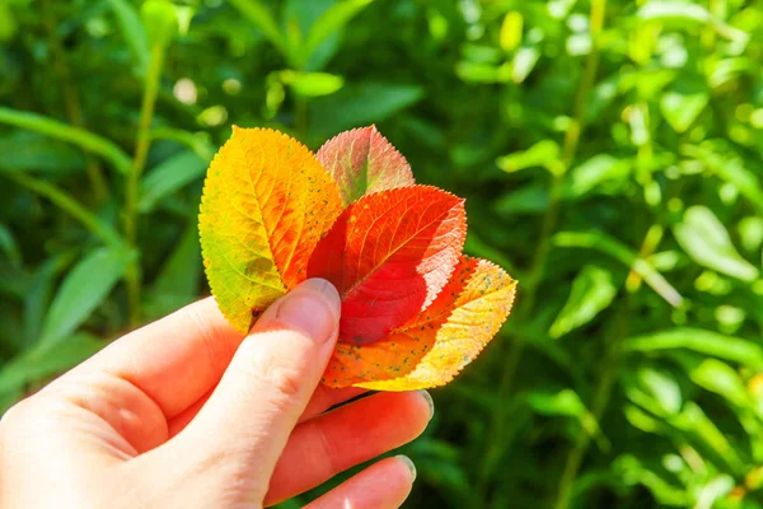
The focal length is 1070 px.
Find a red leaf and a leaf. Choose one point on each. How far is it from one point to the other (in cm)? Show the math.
Red leaf: pixel (391, 257), depth: about 34.0 cm
Leaf: pixel (262, 218), depth: about 32.8 cm
Offset across the image: about 4.1 cm
Depth offset = 34.0 - 32.8 = 1.2 cm
Distance = sqrt(offset across the image^2 + depth offset^2) = sqrt(4.1^2 + 1.2^2) = 4.3 cm
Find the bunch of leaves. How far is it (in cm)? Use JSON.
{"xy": [351, 252], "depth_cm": 34.1}
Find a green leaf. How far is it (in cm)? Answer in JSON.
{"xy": [623, 258], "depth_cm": 53.3}
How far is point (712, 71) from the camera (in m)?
0.537
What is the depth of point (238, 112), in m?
0.612
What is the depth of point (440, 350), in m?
0.333
